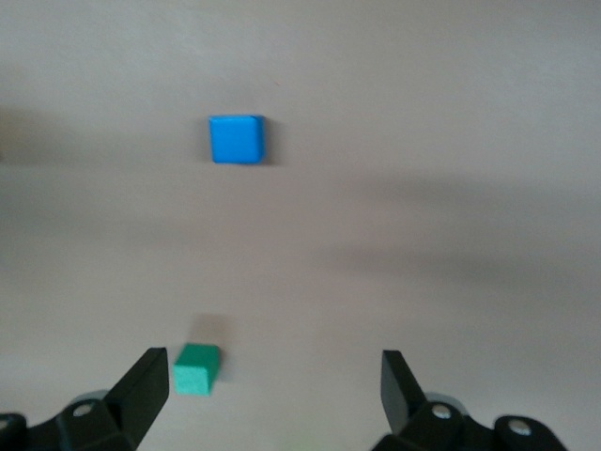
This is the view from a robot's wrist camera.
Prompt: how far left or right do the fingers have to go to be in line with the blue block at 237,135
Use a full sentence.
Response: Lining my fingers up with the blue block at 237,135 takes a sideways move of 6 cm left.

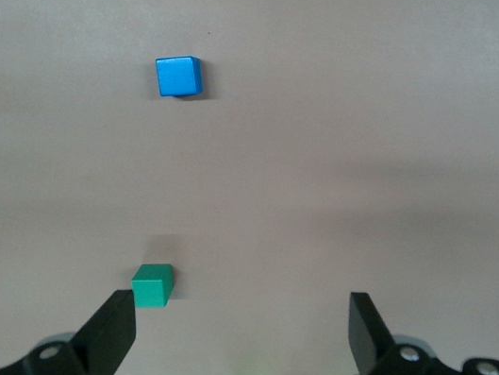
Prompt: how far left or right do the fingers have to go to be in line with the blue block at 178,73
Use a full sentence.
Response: Lining my fingers up with the blue block at 178,73 takes a sideways move of 11 cm left.

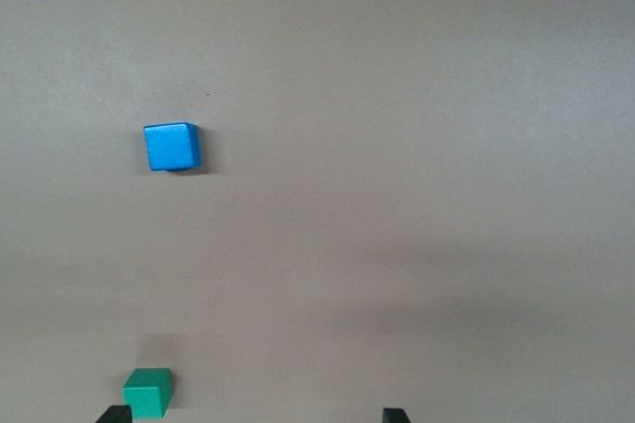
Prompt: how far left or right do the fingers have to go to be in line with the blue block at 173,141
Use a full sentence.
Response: Lining my fingers up with the blue block at 173,141 takes a sideways move of 12 cm left.

